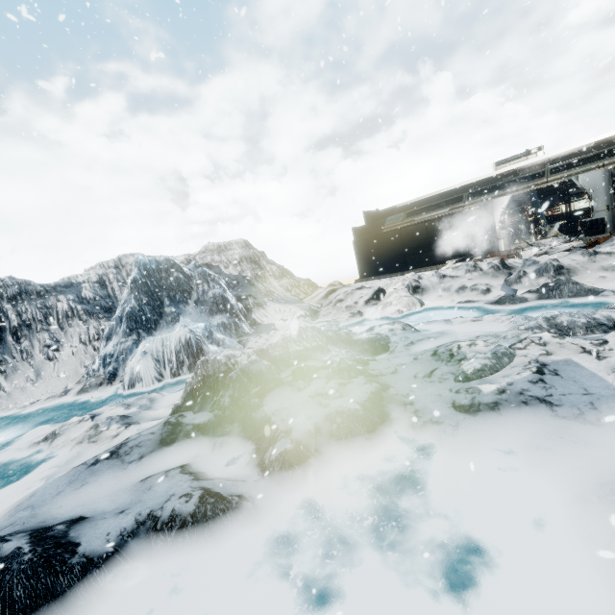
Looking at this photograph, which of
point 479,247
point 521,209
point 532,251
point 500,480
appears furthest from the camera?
point 521,209

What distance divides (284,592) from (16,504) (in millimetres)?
4559

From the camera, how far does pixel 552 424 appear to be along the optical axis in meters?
3.76

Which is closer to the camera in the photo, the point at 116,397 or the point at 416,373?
the point at 416,373

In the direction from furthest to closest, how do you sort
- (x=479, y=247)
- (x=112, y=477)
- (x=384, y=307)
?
(x=479, y=247) → (x=384, y=307) → (x=112, y=477)

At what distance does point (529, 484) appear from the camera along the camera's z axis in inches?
124

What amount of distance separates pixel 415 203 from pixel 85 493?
21.5m

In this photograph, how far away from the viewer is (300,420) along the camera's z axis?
4.74m

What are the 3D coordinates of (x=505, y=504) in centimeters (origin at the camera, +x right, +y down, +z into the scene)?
(196, 196, 304)

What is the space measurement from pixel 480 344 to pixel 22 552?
717 centimetres

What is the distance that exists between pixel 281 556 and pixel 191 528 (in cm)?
101

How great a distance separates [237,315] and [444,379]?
11581 millimetres

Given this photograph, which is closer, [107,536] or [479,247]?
[107,536]

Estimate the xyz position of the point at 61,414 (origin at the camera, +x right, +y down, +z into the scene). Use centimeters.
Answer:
(-739, 323, 926)

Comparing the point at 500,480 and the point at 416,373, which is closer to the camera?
the point at 500,480

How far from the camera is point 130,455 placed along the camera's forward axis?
5.12m

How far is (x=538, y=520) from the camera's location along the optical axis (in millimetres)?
2797

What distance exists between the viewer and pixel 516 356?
5348mm

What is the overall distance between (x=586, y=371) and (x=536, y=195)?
20.4 meters

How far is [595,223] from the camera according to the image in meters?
19.1

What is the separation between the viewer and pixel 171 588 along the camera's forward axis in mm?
2977

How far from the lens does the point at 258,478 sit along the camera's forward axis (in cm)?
392

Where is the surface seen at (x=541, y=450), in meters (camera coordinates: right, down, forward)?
(2.61, 1.59, 3.43)
